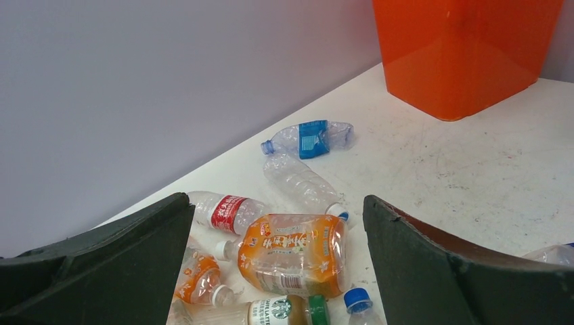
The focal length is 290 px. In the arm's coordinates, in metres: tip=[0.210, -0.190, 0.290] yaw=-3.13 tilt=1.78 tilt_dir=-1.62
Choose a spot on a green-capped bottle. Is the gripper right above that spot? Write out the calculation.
Green-capped bottle: at (284, 311)
Where the gripper would land: below the picture
Offset right in the picture ≈ -0.062 m
Offset up in the picture ≈ 0.056 m
Picture right, in the arm's axes = (cos(yaw), sin(yaw)) = (cos(-3.13), sin(-3.13)) = (-1.000, -0.012)
Picture up, in the arm's axes = (-sin(yaw), cos(yaw)) = (0.012, -1.000)
Move = offset right × picture right + offset up × picture up = -0.062 × (-1.000, -0.012) + 0.056 × (0.012, -1.000) = (0.063, -0.055) m
Goal = tip + move = (0.210, -0.190) + (0.063, -0.055) = (0.273, -0.245) m
Distance to move = √(0.063² + (-0.055)²) = 0.084 m
Lined up (within 0.02 m)? 0.084 ≥ 0.02, so no
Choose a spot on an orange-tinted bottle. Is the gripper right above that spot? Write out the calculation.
Orange-tinted bottle: at (294, 254)
Where the gripper would land: below the picture
Offset right in the picture ≈ -0.046 m
Offset up in the picture ≈ 0.123 m
Picture right, in the arm's axes = (cos(yaw), sin(yaw)) = (cos(-3.13), sin(-3.13)) = (-1.000, -0.012)
Picture up, in the arm's axes = (-sin(yaw), cos(yaw)) = (0.012, -1.000)
Move = offset right × picture right + offset up × picture up = -0.046 × (-1.000, -0.012) + 0.123 × (0.012, -1.000) = (0.047, -0.122) m
Goal = tip + move = (0.210, -0.190) + (0.047, -0.122) = (0.257, -0.312) m
Distance to move = √(0.047² + (-0.122)²) = 0.131 m
Lined up (within 0.02 m)? 0.131 ≥ 0.02, so no
